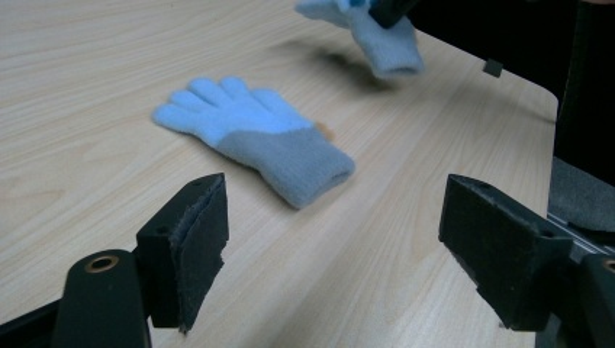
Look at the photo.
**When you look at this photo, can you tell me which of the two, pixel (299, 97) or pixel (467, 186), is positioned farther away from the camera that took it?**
Pixel (299, 97).

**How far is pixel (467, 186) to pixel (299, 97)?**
Roughly 196 millimetres.

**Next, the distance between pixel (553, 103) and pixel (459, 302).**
Roughly 326 millimetres.

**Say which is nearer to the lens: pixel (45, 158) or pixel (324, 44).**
Pixel (45, 158).

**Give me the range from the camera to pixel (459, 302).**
Roughly 165 millimetres.

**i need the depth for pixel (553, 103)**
Roughly 366 millimetres.

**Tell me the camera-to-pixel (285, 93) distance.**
Roughly 264 millimetres.

